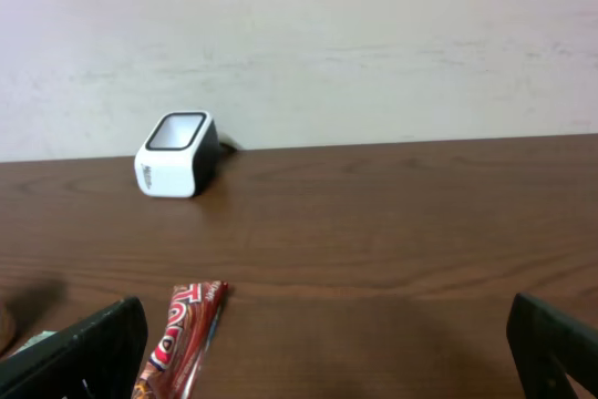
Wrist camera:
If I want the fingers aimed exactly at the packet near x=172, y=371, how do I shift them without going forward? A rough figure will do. Left 4 inches / down 6 inches
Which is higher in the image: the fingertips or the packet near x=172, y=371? The fingertips
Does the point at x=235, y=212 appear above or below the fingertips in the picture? Above
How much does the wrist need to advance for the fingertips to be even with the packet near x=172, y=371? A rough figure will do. Around 4 inches
